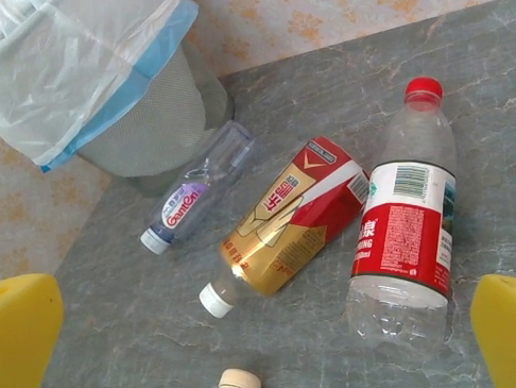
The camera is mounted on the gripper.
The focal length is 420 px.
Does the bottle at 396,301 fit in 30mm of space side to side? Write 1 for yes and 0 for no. 0
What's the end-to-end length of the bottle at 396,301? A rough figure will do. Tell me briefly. Maybe 227mm.
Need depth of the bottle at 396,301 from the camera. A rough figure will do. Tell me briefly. 258mm from the camera.
